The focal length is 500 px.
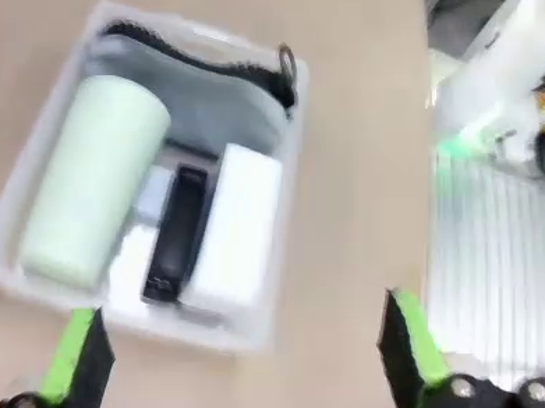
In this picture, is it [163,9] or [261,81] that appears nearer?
[261,81]

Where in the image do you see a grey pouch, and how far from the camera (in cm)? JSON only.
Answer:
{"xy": [205, 106], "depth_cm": 41.6}

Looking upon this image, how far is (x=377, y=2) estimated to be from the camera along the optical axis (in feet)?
2.303

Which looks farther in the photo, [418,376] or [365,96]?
[365,96]

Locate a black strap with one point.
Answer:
[198, 59]

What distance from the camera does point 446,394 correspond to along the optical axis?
3.82 inches

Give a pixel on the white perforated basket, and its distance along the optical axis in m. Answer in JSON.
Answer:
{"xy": [28, 194], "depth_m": 0.349}

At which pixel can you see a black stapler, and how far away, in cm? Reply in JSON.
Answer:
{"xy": [177, 231], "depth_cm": 40.9}

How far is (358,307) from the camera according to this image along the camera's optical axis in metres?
0.475

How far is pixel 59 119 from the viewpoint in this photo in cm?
38.0

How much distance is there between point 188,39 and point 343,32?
243 mm

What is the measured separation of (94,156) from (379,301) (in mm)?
302

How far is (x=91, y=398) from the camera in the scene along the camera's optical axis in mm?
114

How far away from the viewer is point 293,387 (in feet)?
1.376

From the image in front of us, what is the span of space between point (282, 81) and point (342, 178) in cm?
14.5

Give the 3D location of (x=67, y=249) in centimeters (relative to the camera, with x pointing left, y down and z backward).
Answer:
(14.2, 3.3, -33.0)

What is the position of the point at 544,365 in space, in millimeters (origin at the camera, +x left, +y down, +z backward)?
(-441, 260, -703)

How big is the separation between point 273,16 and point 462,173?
412 millimetres

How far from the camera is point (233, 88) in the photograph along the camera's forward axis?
0.413 m

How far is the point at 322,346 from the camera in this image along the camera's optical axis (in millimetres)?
445

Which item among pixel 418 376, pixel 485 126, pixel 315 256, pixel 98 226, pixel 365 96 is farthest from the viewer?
pixel 485 126

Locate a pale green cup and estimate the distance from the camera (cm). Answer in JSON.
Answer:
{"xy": [92, 177], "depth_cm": 34.9}
